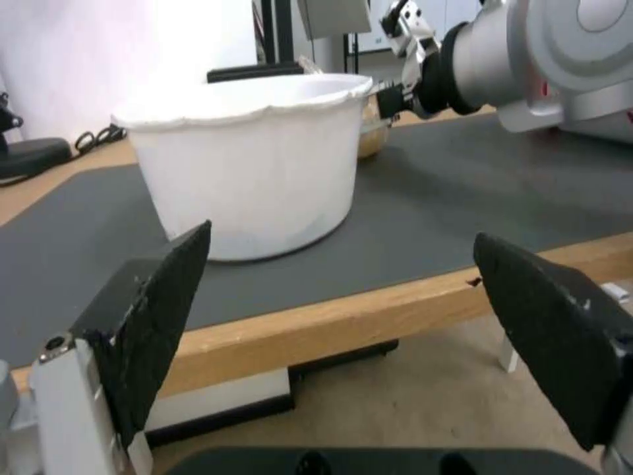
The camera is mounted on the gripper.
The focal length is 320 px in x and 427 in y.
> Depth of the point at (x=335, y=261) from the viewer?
26.3 cm.
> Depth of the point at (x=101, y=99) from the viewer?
71.5 cm.
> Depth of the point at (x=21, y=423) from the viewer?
6.9 cm.
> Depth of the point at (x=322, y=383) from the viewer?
115.7 cm.
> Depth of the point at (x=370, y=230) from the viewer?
29.5 cm.
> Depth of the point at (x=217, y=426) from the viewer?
106.7 cm.
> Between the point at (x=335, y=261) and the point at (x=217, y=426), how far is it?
98.6 cm.
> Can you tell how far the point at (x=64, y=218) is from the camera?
36.7 cm.
